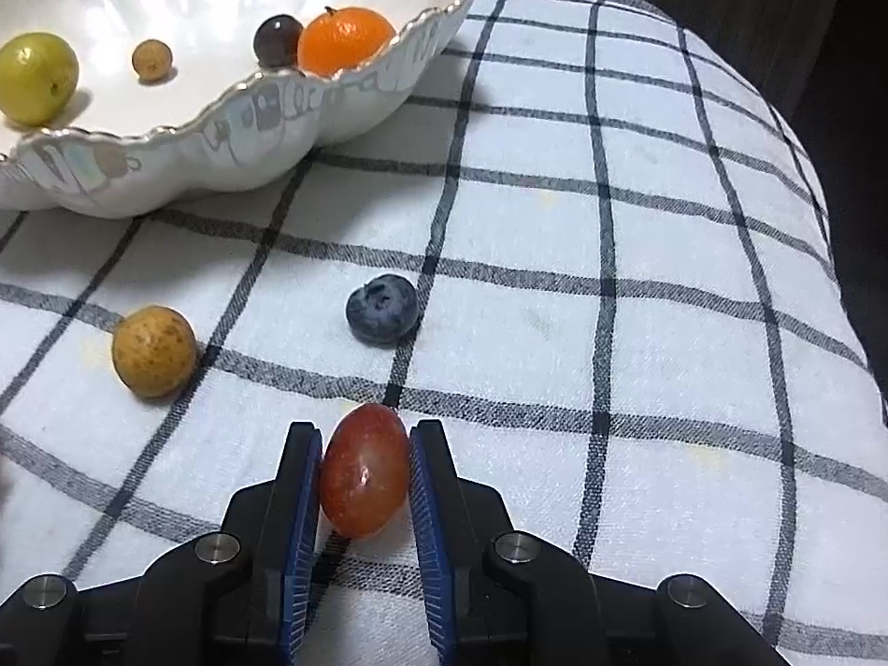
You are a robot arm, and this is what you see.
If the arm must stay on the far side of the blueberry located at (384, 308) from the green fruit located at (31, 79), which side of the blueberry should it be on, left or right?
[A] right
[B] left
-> A
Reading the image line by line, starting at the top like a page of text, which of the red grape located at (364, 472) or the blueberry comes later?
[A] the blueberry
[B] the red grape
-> B
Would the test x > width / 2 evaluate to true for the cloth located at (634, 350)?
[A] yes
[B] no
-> A
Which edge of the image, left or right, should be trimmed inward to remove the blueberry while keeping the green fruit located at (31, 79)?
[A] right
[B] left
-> A
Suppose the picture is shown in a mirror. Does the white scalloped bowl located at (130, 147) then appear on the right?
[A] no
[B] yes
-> B
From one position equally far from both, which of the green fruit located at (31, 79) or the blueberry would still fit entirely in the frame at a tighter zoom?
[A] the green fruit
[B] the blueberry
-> B
